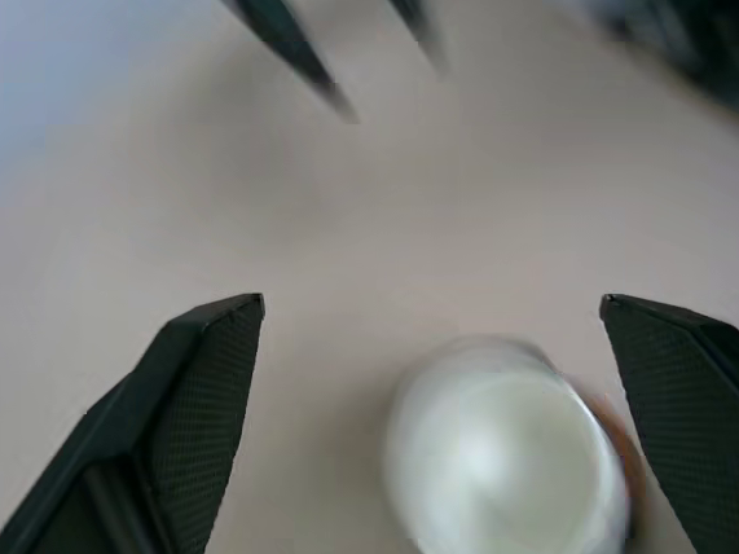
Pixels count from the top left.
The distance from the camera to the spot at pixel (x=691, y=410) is seven centimetres.
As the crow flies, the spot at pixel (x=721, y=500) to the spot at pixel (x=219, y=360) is seven centimetres.
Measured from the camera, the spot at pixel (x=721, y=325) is seven centimetres away.
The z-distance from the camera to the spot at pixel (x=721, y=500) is seven centimetres.
